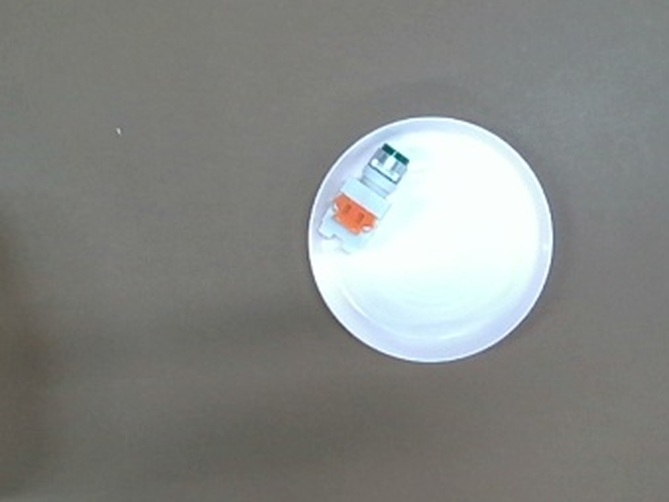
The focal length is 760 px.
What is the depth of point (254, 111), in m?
0.58
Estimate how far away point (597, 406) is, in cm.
60.2
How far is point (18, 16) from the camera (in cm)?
58.5
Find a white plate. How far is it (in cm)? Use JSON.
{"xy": [463, 264], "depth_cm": 58.7}
